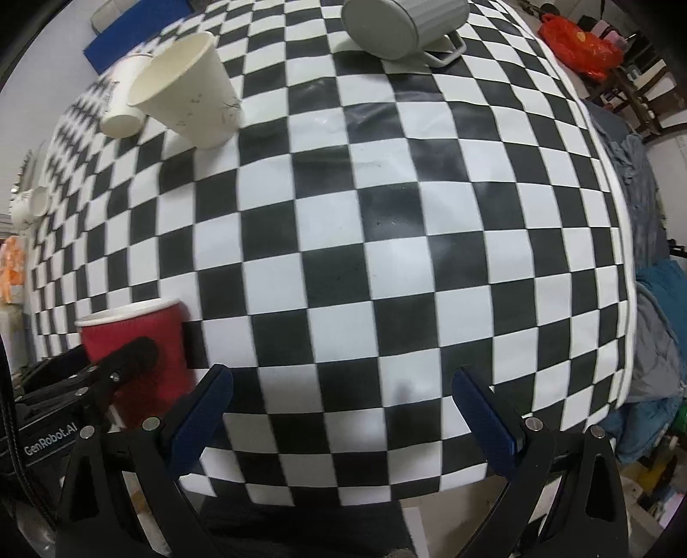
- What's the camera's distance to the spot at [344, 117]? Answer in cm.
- about 17.2 cm
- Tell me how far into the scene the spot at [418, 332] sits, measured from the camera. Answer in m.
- about 0.172 m
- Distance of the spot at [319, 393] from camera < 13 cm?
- nope
